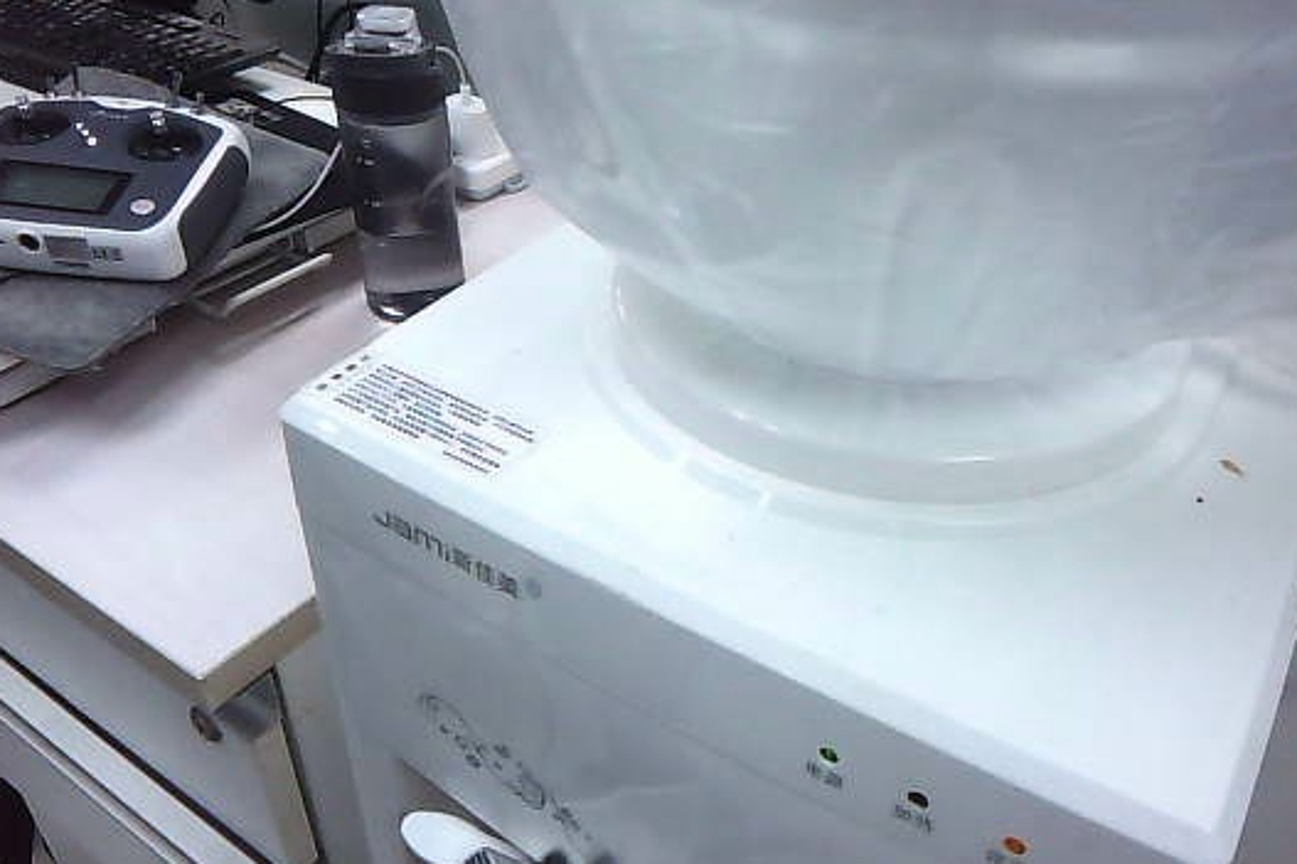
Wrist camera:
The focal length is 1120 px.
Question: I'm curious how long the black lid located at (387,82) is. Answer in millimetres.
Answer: Around 75 millimetres long.

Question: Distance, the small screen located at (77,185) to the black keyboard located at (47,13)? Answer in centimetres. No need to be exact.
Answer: It's about 47 centimetres.

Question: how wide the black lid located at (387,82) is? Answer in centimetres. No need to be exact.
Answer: About 4 centimetres, judging by the image.

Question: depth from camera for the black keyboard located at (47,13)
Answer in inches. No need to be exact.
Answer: About 41 inches.

